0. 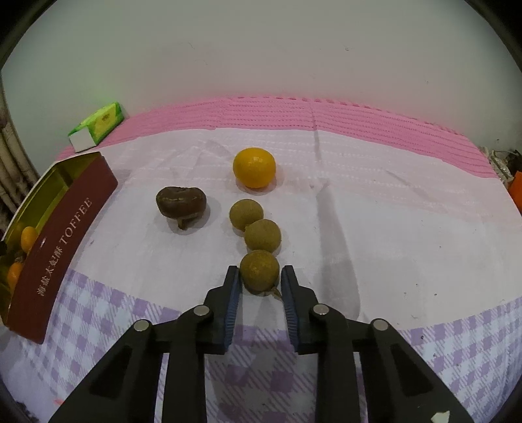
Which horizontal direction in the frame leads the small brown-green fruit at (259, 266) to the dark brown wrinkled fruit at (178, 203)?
Left.
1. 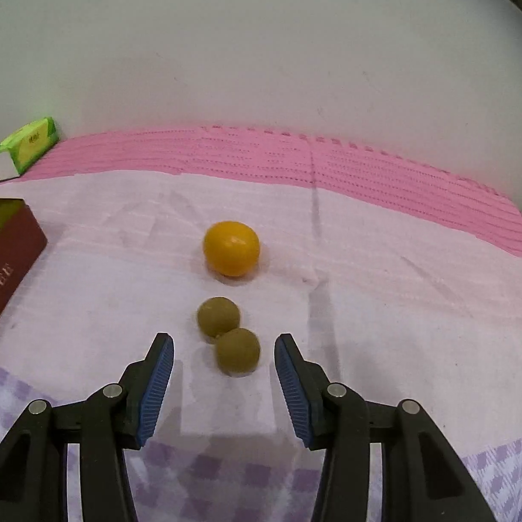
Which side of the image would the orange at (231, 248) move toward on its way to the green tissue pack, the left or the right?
Left.
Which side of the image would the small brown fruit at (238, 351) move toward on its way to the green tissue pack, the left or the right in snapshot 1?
Left.
